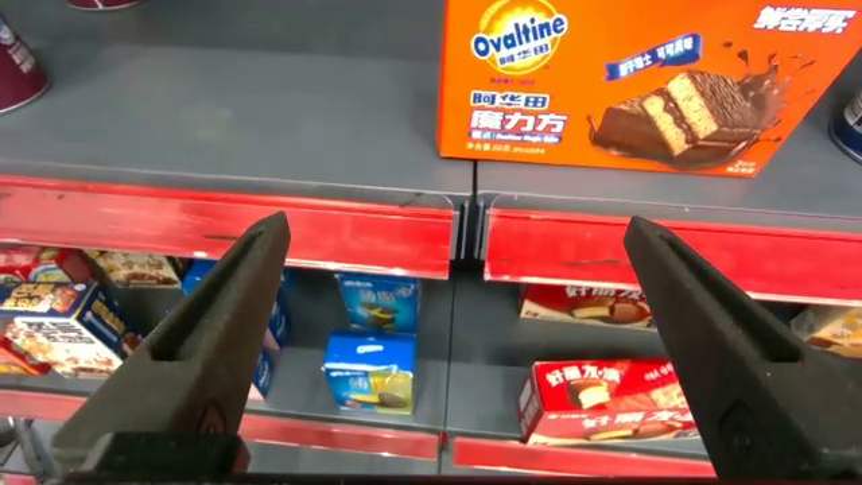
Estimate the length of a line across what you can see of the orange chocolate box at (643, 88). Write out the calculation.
Real span ≈ 17.6 cm
Endpoints: (439, 88), (827, 88)
Span in pixels = 827 - 439 = 388 px
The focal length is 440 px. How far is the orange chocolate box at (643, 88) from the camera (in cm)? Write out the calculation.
Depth = focal length * real span / span in pixels = 440 * 17.6 / 388 = 20.0 cm
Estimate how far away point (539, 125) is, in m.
0.226
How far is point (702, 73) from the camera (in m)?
0.198
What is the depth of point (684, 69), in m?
0.197
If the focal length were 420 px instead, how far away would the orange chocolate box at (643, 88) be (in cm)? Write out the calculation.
Depth = focal length * real span / span in pixels = 420 * 17.6 / 388 = 19.1 cm
